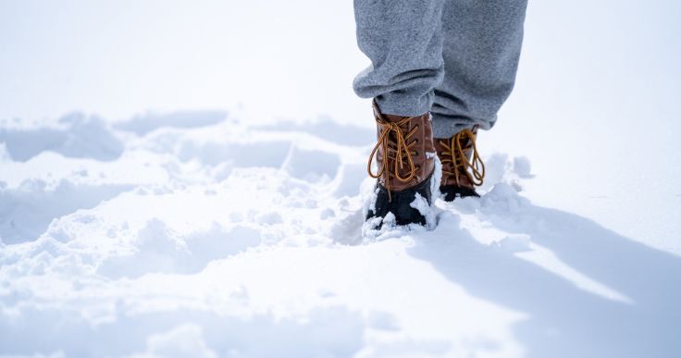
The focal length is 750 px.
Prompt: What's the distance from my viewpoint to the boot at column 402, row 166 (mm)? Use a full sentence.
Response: In this image, the depth of the boot at column 402, row 166 is roughly 1449 millimetres.

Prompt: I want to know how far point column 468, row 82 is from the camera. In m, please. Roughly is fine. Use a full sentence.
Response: From the viewpoint of this photo, point column 468, row 82 is 1.64 metres away.

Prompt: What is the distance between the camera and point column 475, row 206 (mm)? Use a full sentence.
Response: The camera sees point column 475, row 206 at a depth of 1519 millimetres.

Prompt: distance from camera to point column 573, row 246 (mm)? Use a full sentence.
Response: From the lens, point column 573, row 246 is about 1324 millimetres away.

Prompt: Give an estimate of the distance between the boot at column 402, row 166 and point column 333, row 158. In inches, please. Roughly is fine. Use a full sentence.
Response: The boot at column 402, row 166 and point column 333, row 158 are 21 inches apart.

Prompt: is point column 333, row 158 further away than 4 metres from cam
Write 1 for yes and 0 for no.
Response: 0

